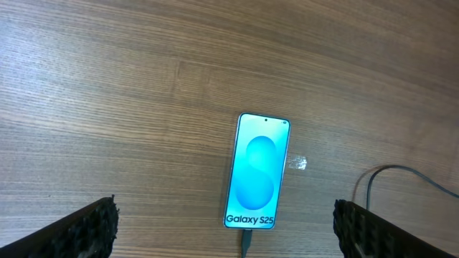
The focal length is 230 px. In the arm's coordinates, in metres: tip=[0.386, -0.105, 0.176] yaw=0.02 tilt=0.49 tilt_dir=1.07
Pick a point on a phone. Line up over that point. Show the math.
Phone: at (263, 130)
Where the gripper would land: (188, 152)
Gap right in the image ≈ 0.094 m
Gap up in the image ≈ 0.027 m
Image right, in the arm's axes = (cos(yaw), sin(yaw)) = (cos(0.02), sin(0.02)) = (1.000, 0.020)
Image up, in the arm's axes = (-sin(yaw), cos(yaw)) = (-0.020, 1.000)
Move = gap right · image right + gap up · image up = 0.094 · (1.000, 0.020) + 0.027 · (-0.020, 1.000) = (0.093, 0.029) m
Goal = tip + move = (0.386, -0.105) + (0.093, 0.029) = (0.479, -0.076) m
Distance to move = √(0.093² + 0.029²) = 0.097 m
Lined up to begin with (within 0.02 m)? 0.097 ≥ 0.02, so no
